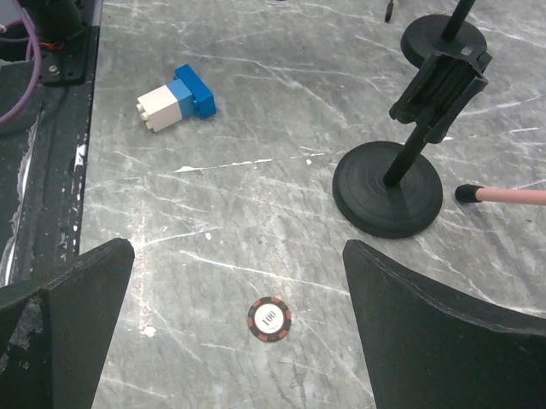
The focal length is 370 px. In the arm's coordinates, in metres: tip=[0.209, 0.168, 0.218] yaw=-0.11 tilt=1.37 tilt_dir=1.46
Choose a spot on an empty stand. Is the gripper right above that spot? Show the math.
Empty stand: pixel (392, 187)
Spot straight below the gripper: (247, 335)
Error right in the picture ≈ 0.151 m
Error up in the picture ≈ 0.142 m
Picture right, in the arm's axes = (cos(yaw), sin(yaw)) = (cos(-0.11), sin(-0.11)) = (0.994, -0.110)
Picture up, in the arm's axes = (-sin(yaw), cos(yaw)) = (0.110, 0.994)
Move = error right × picture right + error up × picture up = 0.151 × (0.994, -0.110) + 0.142 × (0.110, 0.994) = (0.166, 0.125) m
New position = tip + move = (0.209, 0.168) + (0.166, 0.125) = (0.375, 0.293) m
Length of the move = √(0.166² + 0.125²) = 0.208 m
Lined up (within 0.02 m)? 0.208 ≥ 0.02, so no
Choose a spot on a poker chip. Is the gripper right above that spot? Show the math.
Poker chip: pixel (270, 319)
Spot straight below the gripper: (247, 335)
Error right in the picture ≈ 0.021 m
Error up in the picture ≈ 0.013 m
Picture right, in the arm's axes = (cos(yaw), sin(yaw)) = (cos(-0.11), sin(-0.11)) = (0.994, -0.110)
Picture up, in the arm's axes = (-sin(yaw), cos(yaw)) = (0.110, 0.994)
Move = error right × picture right + error up × picture up = 0.021 × (0.994, -0.110) + 0.013 × (0.110, 0.994) = (0.022, 0.011) m
New position = tip + move = (0.209, 0.168) + (0.022, 0.011) = (0.231, 0.179) m
Length of the move = √(0.022² + 0.011²) = 0.025 m
Lined up (within 0.02 m)? 0.025 ≥ 0.02, so no
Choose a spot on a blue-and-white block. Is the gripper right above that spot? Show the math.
Blue-and-white block: pixel (175, 98)
Spot straight below the gripper: (247, 335)
Error right in the picture ≈ -0.084 m
Error up in the picture ≈ 0.258 m
Picture right, in the arm's axes = (cos(yaw), sin(yaw)) = (cos(-0.11), sin(-0.11)) = (0.994, -0.110)
Picture up, in the arm's axes = (-sin(yaw), cos(yaw)) = (0.110, 0.994)
Move = error right × picture right + error up × picture up = -0.084 × (0.994, -0.110) + 0.258 × (0.110, 0.994) = (-0.055, 0.266) m
New position = tip + move = (0.209, 0.168) + (-0.055, 0.266) = (0.154, 0.434) m
Length of the move = √((-0.055)² + 0.266²) = 0.272 m
Lined up (within 0.02 m)? 0.272 ≥ 0.02, so no
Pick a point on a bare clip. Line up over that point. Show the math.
Bare clip: pixel (439, 85)
Spot straight below the gripper: (247, 335)
Error right in the picture ≈ 0.128 m
Error up in the picture ≈ 0.125 m
Picture right, in the arm's axes = (cos(yaw), sin(yaw)) = (cos(-0.11), sin(-0.11)) = (0.994, -0.110)
Picture up, in the arm's axes = (-sin(yaw), cos(yaw)) = (0.110, 0.994)
Move = error right × picture right + error up × picture up = 0.128 × (0.994, -0.110) + 0.125 × (0.110, 0.994) = (0.141, 0.110) m
New position = tip + move = (0.209, 0.168) + (0.141, 0.110) = (0.350, 0.278) m
Length of the move = √(0.141² + 0.110²) = 0.179 m
Lined up before the move (within 0.02 m)? 0.179 ≥ 0.02, so no
